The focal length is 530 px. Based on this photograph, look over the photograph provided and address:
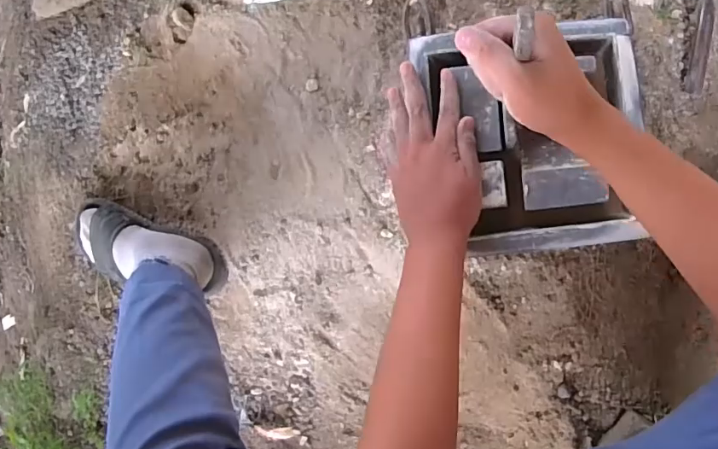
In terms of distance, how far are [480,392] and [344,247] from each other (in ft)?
0.890

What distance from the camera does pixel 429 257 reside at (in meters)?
0.483

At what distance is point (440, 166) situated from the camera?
0.517 metres

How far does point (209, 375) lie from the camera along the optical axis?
1.801ft

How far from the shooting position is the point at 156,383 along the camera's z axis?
46.7cm

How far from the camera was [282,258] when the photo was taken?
0.759m

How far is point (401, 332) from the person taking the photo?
0.430 meters

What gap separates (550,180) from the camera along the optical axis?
1.666 ft

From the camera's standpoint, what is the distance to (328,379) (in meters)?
0.756

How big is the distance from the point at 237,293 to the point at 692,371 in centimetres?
67.6

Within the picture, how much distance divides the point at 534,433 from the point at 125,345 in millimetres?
537

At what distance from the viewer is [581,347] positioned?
2.041 ft

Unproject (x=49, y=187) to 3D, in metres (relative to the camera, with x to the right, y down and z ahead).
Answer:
(-0.579, -0.057, 0.841)

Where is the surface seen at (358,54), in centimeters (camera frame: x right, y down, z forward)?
(-0.9, -23.0, 69.8)

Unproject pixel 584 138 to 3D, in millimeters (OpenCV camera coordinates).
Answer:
(159, -62, 348)
